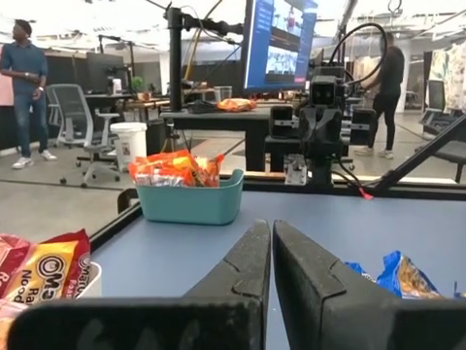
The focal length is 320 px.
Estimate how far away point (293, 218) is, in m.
0.609
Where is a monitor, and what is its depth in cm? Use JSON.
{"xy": [280, 23], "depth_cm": 114.0}
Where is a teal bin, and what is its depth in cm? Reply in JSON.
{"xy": [202, 205], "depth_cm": 56.3}
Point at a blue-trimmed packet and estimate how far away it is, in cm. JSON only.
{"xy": [402, 278], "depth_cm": 21.6}
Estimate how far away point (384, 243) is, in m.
0.504
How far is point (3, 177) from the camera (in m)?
3.879
